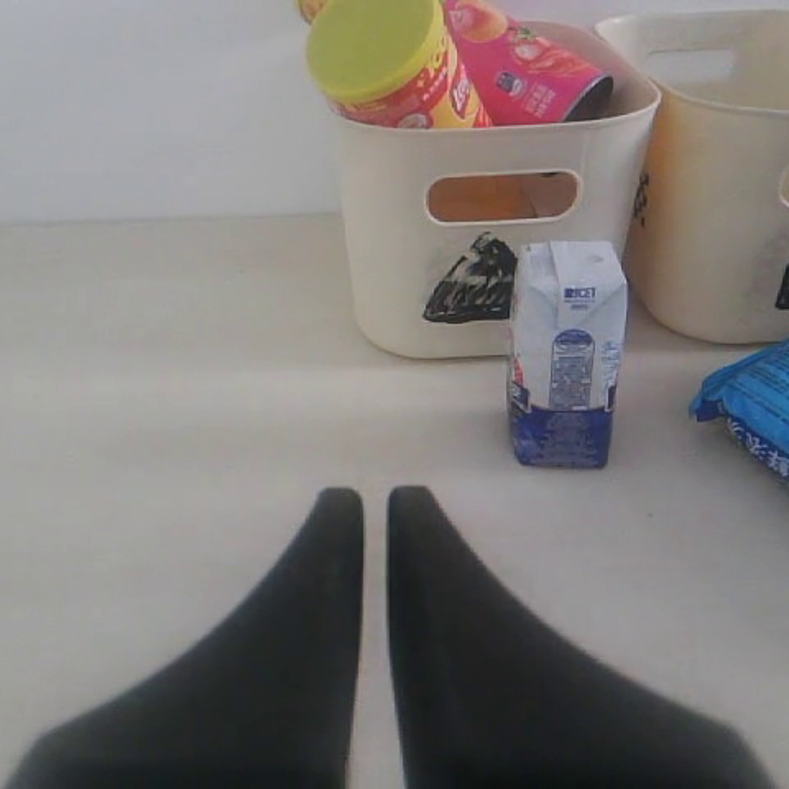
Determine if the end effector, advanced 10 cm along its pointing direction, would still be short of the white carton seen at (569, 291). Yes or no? yes
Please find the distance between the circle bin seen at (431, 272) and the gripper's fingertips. I estimate 33.6 cm.
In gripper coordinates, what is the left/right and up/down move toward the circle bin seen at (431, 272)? The sideways and vertical offset from the gripper's axis to the circle bin seen at (431, 272) is 2.7 cm right and 4.0 cm down.
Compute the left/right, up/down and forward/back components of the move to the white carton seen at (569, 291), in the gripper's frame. Move 8.0 cm right, 2.3 cm down and 23.3 cm forward.
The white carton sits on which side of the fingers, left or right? From what I can see, right.
